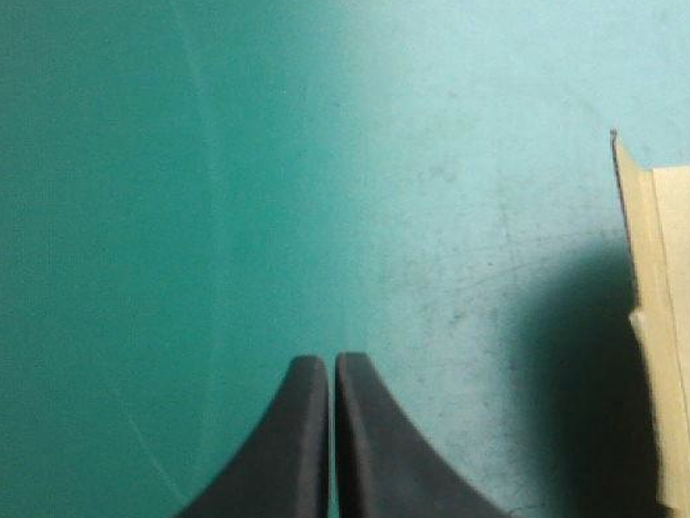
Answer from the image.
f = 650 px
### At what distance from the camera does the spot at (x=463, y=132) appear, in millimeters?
347

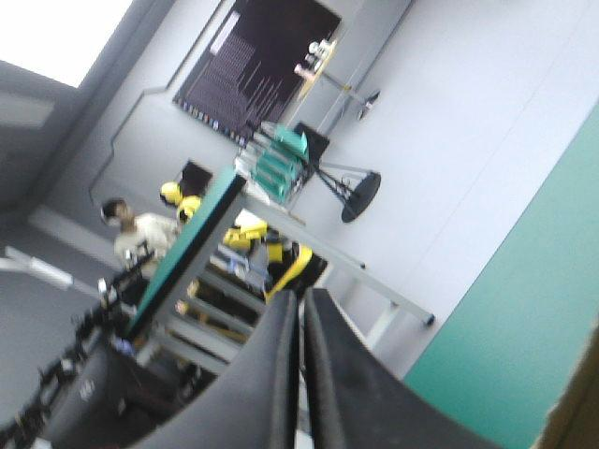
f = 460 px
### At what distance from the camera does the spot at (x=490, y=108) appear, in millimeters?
2208

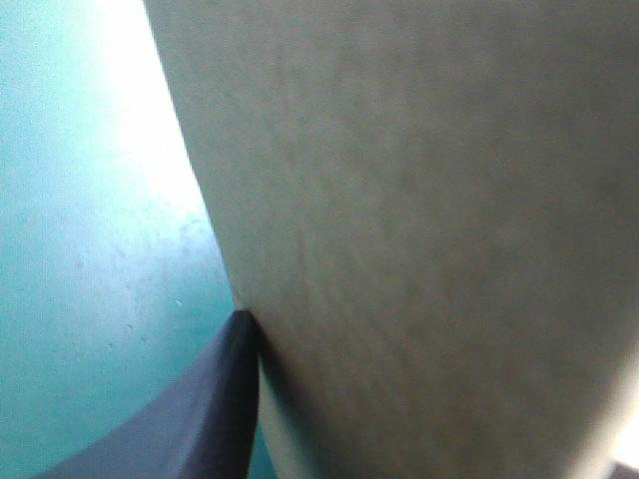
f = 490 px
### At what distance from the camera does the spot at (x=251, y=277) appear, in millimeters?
96

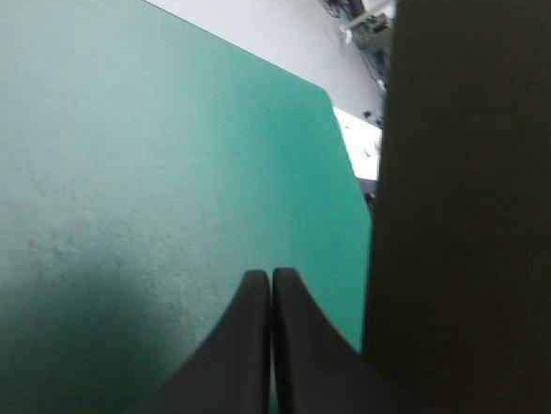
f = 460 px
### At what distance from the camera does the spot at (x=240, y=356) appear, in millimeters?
79

